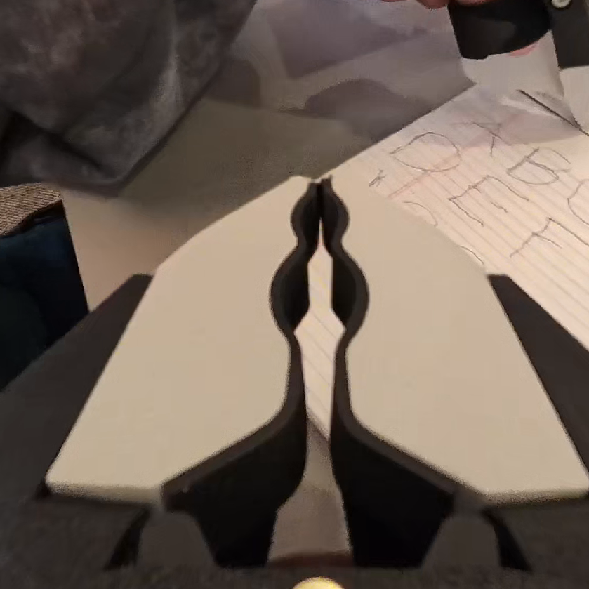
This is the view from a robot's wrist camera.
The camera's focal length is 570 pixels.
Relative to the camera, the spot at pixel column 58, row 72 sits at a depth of 8.1 inches.
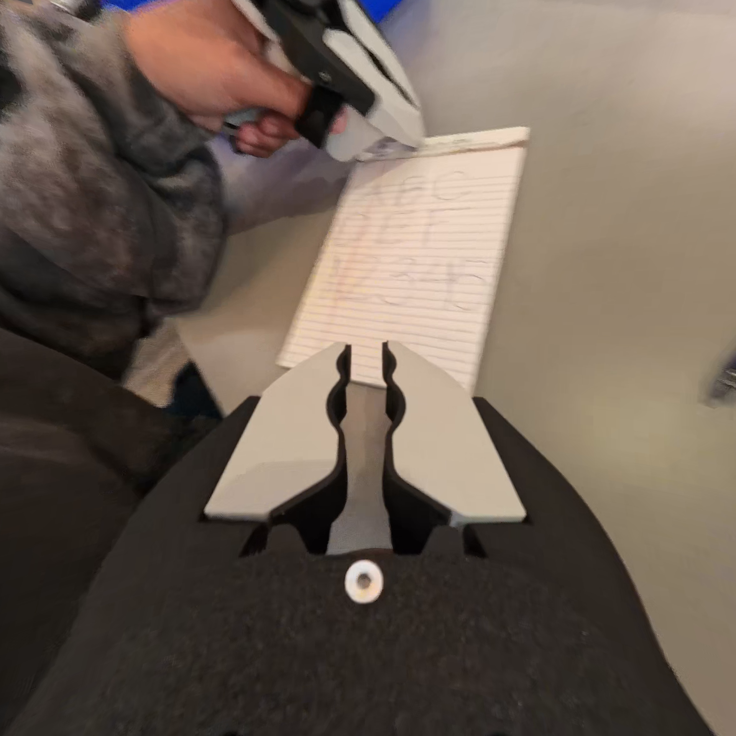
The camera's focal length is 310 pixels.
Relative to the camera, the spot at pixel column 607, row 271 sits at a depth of 6.7 inches.
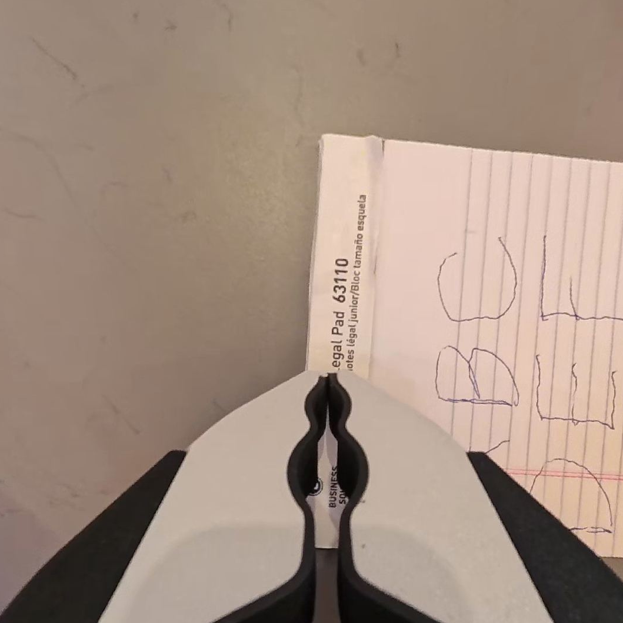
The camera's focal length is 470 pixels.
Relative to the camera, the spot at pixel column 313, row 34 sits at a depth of 6.7 inches.
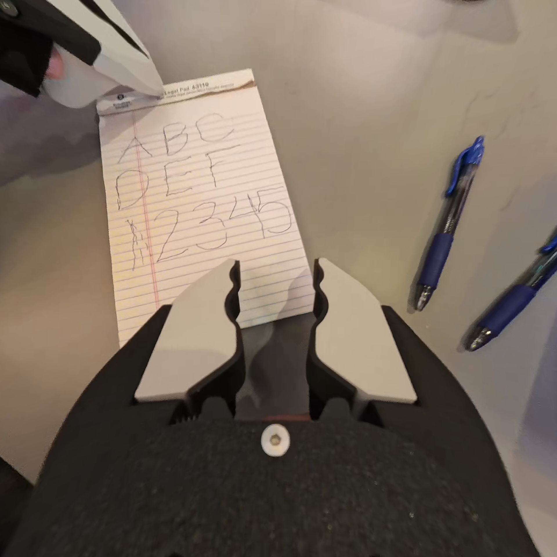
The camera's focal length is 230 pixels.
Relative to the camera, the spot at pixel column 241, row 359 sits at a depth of 2.8 inches.
